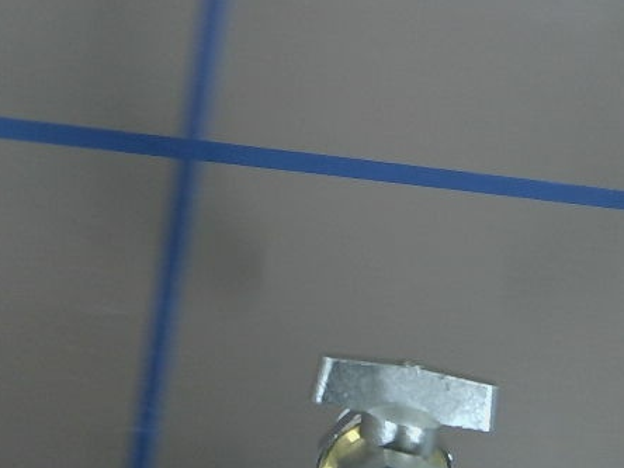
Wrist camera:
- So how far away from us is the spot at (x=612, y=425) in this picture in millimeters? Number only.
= 350
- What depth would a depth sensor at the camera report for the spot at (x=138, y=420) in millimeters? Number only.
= 351
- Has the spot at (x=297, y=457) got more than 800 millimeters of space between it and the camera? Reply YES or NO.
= NO
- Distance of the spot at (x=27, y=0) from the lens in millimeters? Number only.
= 345
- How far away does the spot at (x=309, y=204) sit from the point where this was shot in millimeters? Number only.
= 347
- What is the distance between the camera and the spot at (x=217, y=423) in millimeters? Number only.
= 351
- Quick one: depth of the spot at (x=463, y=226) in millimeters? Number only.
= 346
